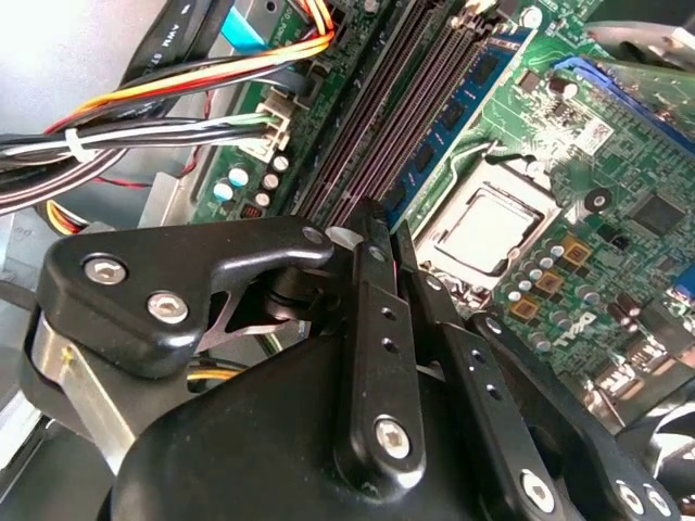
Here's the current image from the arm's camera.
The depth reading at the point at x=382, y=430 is 6.7 cm.
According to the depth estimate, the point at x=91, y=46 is 17.0 cm from the camera.
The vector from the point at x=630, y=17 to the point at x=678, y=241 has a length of 13.4 cm.
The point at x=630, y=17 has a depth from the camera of 11.2 cm.
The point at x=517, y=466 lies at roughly 6.9 cm from the camera.
